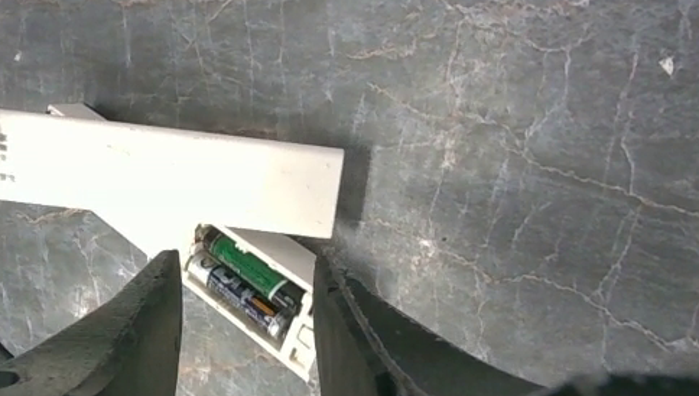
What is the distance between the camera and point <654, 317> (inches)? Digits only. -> 7
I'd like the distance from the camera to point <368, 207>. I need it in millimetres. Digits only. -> 202
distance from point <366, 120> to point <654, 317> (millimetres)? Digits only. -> 94
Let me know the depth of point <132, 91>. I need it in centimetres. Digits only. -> 25
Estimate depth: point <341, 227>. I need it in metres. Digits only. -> 0.21
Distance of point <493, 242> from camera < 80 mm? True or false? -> False
